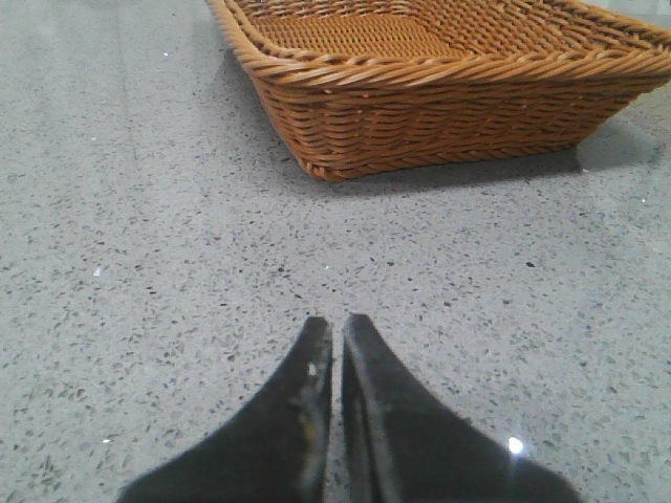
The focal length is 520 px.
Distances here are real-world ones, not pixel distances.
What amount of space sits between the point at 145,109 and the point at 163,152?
0.060 m

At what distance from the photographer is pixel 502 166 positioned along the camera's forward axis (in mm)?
288

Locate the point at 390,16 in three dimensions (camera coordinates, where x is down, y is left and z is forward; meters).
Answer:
(-0.206, -0.052, 0.498)

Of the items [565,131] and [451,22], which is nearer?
[565,131]

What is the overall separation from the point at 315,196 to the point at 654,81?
0.569 feet

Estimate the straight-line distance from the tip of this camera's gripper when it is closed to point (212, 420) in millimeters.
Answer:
53

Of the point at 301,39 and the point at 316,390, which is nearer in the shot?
the point at 316,390

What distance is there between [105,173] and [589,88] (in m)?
0.236

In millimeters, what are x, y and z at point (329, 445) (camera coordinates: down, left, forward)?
(61, 2, 148)

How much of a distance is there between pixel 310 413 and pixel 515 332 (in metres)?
0.132

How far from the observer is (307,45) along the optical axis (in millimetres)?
408

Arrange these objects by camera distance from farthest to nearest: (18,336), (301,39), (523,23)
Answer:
1. (301,39)
2. (523,23)
3. (18,336)

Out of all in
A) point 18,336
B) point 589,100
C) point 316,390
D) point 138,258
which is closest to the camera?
point 316,390

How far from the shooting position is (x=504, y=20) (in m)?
0.392

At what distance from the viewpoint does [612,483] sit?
5.58 inches

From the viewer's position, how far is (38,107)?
0.313 metres

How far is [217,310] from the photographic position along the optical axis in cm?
18.5

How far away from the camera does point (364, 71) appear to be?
0.202m

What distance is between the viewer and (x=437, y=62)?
0.700 feet

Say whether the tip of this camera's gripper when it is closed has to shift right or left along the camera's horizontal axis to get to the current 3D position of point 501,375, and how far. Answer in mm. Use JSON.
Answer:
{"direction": "right", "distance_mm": 54}

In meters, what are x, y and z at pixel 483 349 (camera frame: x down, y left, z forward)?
(0.041, -0.051, 0.178)

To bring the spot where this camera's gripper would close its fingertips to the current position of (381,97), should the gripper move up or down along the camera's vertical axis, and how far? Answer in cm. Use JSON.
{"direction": "up", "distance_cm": 8.8}

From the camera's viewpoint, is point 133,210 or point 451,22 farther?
point 451,22

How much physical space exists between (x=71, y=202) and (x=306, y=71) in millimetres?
123

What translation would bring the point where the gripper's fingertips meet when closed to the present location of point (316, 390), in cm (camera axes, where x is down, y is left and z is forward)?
(-0.8, 0.3, -3.6)

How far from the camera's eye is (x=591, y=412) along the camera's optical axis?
16.0 centimetres

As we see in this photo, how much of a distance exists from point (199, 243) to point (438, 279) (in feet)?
0.325
